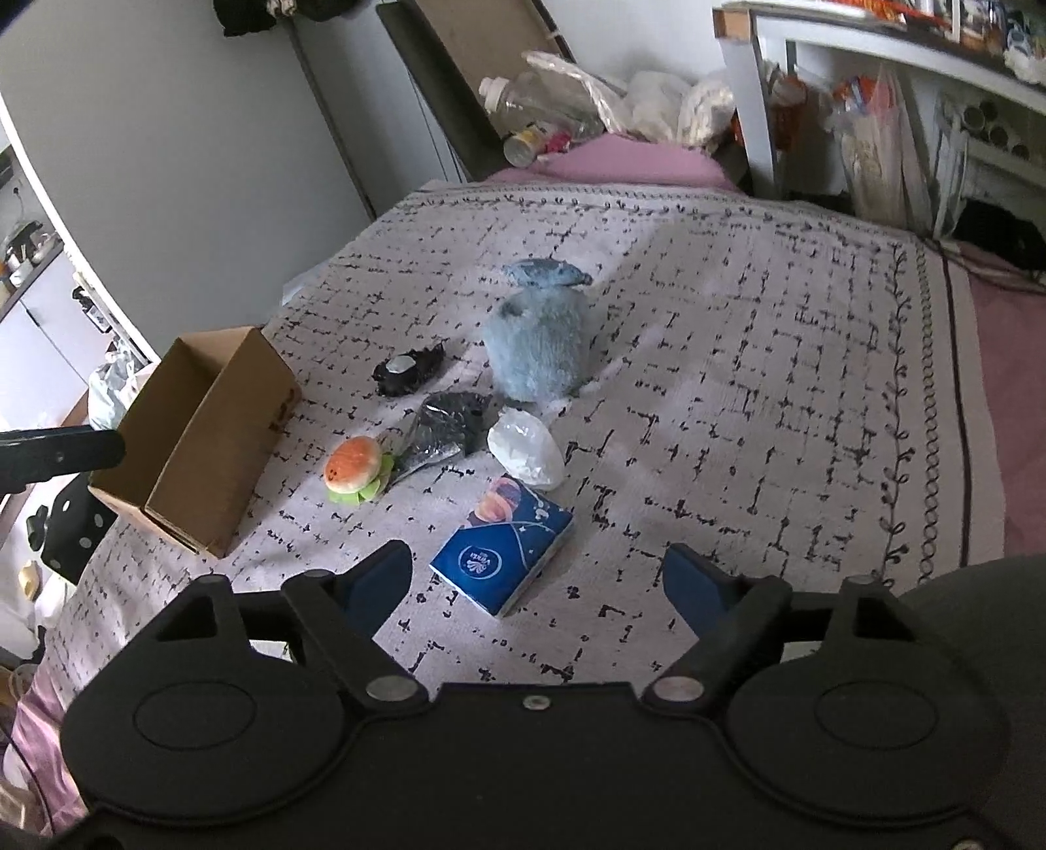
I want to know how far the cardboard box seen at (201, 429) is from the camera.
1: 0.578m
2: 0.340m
2
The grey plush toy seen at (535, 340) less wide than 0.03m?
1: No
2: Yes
1
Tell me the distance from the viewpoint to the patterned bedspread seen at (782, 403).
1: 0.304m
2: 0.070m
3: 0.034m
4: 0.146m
1
